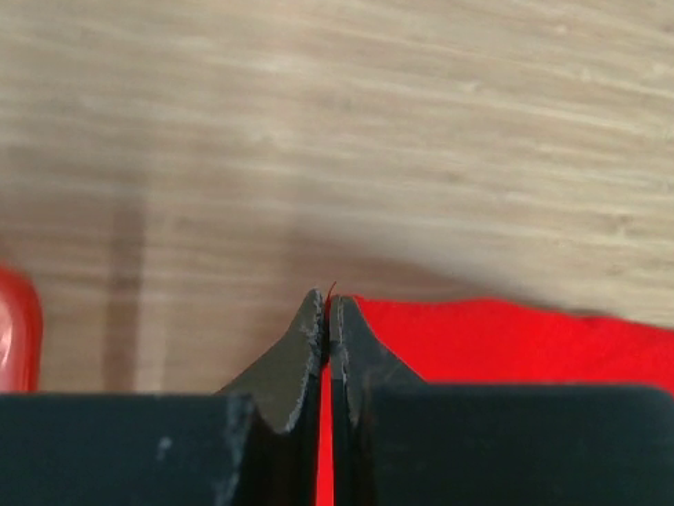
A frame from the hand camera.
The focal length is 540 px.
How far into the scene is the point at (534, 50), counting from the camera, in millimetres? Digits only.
270
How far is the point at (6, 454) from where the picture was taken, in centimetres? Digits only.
3.2
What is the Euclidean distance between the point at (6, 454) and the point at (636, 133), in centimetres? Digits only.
32.5
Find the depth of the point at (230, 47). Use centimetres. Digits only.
23.4
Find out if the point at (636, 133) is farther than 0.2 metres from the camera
yep
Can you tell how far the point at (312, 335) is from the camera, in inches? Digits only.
4.4
